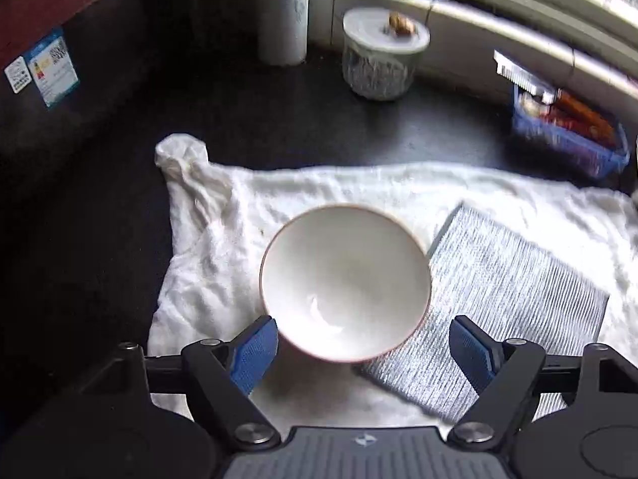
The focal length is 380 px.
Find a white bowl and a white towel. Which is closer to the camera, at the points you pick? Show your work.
White bowl: pixel (345, 280), depth ≈ 28.1 cm
White towel: pixel (316, 193), depth ≈ 35.2 cm
Depths: 28.1 < 35.2
Answer: white bowl
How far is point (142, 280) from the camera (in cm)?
28.2
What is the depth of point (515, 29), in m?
0.411
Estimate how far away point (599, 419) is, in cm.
5.6
